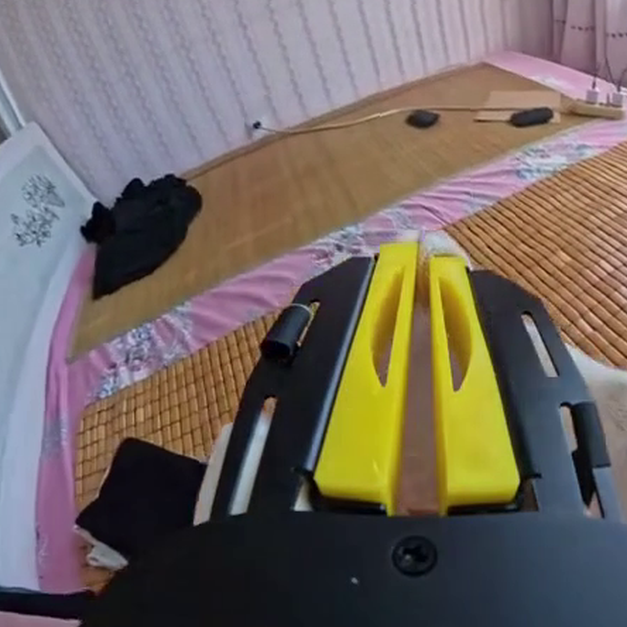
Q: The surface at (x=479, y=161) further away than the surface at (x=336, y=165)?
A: nope
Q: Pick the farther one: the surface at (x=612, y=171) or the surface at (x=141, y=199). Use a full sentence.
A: In terms of distance to the camera, between the surface at (x=612, y=171) and the surface at (x=141, y=199) the larger belongs to the surface at (x=141, y=199).
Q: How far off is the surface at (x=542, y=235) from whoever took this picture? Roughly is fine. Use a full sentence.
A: The camera is separated from the surface at (x=542, y=235) by 79 centimetres.
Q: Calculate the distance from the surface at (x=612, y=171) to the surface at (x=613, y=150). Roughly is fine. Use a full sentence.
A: The distance from the surface at (x=612, y=171) to the surface at (x=613, y=150) is 13 centimetres.
